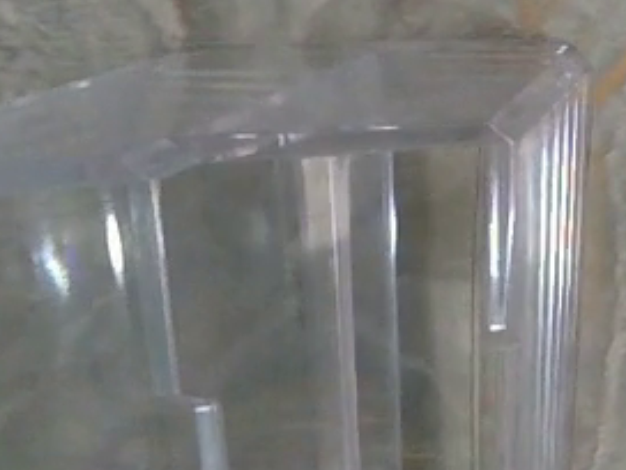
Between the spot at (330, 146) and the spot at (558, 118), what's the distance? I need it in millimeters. About 35 mm.
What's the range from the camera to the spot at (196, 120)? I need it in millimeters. About 134 mm.
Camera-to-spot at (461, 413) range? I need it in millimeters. About 152 mm.
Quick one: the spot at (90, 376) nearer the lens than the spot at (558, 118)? Nope.
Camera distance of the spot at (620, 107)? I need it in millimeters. About 133 mm.
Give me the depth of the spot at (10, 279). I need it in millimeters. About 151 mm.
